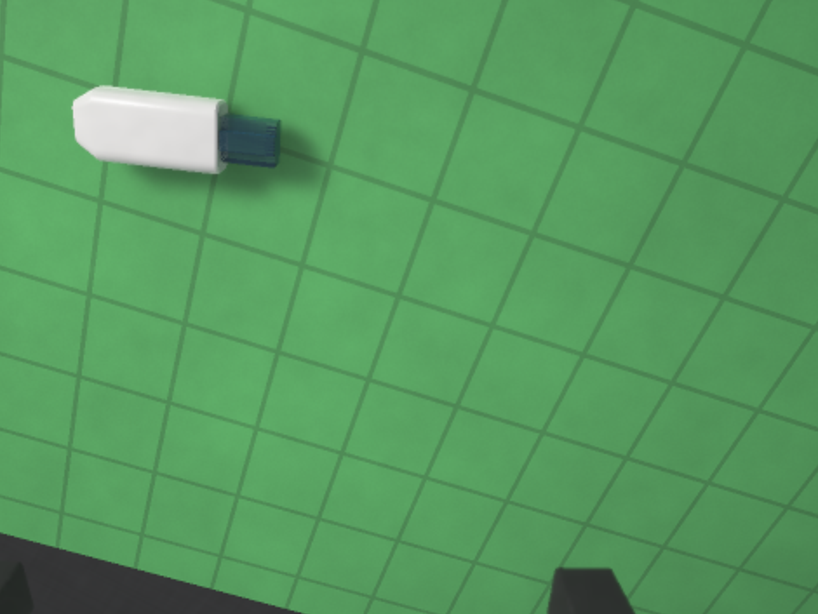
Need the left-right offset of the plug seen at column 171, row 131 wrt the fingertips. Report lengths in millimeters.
38mm left.
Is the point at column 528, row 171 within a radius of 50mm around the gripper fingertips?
No.
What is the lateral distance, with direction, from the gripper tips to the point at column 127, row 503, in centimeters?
7.6cm left.
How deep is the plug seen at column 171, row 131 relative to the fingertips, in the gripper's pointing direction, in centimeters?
About 10.1cm.
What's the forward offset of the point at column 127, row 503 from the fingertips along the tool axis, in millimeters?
About 119mm.
